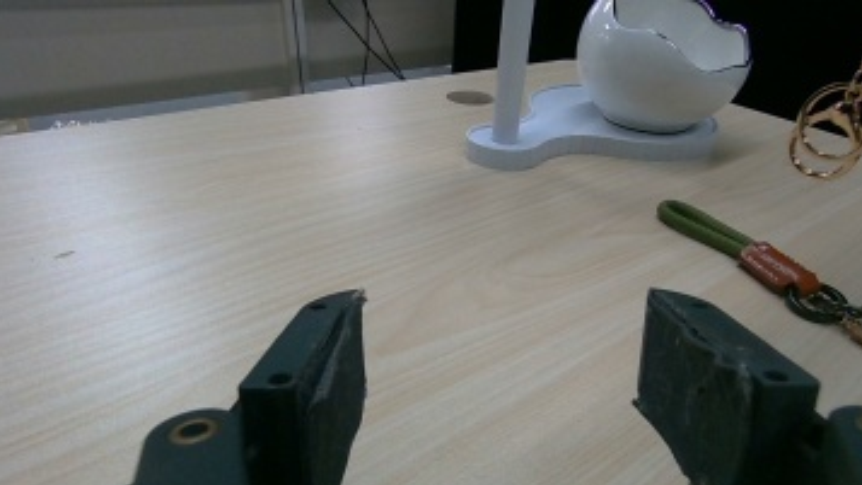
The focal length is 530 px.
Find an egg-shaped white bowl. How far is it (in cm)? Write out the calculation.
Location: (665, 56)
Endpoints: (578, 66), (749, 66)
Apparent size = 749 − 578 = 171 px
Actual size ≈ 12.5 cm
Distance = focal length × actual size ÷ apparent size = 530 × 12.5 ÷ 171 = 38.7 cm
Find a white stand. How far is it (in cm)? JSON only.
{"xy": [563, 126], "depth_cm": 42.5}
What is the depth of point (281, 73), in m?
1.593
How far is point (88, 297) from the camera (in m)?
0.233
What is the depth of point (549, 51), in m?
1.356
